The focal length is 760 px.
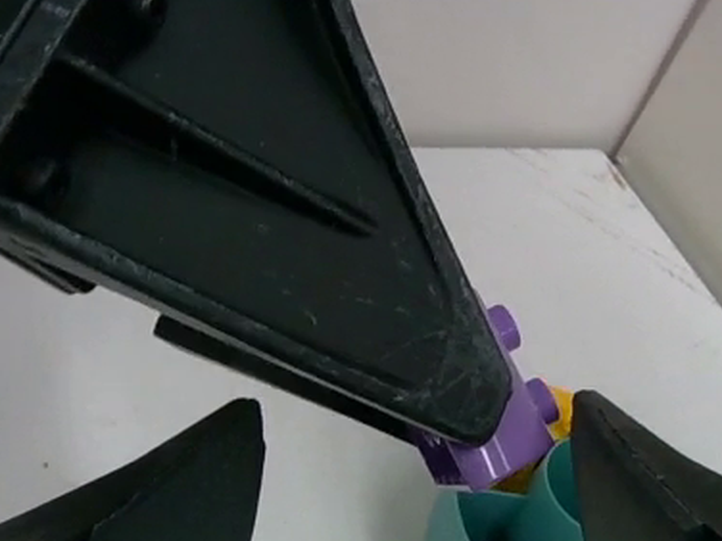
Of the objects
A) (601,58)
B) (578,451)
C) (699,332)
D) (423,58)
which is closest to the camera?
(578,451)

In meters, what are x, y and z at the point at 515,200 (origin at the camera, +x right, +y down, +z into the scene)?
(0.156, -0.070, 0.758)

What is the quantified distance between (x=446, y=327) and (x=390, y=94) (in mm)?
666

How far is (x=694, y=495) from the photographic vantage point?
8.6 centimetres

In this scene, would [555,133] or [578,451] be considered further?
[555,133]

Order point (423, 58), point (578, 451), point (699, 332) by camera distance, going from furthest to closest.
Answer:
1. point (423, 58)
2. point (699, 332)
3. point (578, 451)

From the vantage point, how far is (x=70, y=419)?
493 millimetres

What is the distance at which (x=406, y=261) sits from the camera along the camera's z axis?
0.381 ft

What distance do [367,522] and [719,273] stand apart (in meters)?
0.482

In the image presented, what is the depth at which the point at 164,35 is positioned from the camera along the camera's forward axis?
0.397 ft

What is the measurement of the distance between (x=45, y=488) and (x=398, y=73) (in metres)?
0.478

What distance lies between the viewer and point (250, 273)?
114mm

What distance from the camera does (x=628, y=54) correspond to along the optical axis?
801 mm

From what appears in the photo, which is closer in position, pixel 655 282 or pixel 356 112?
pixel 356 112

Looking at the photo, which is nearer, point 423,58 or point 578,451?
point 578,451

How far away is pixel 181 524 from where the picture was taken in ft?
0.339

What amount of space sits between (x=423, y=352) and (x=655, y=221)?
74.1cm

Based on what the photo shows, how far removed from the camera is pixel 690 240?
783mm

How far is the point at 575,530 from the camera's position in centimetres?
37.1

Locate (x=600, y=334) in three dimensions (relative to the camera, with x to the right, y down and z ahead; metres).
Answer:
(0.208, 0.056, 0.642)

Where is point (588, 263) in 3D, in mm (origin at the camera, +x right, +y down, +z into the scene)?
(218, -7, 710)

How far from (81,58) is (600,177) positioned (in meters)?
0.778
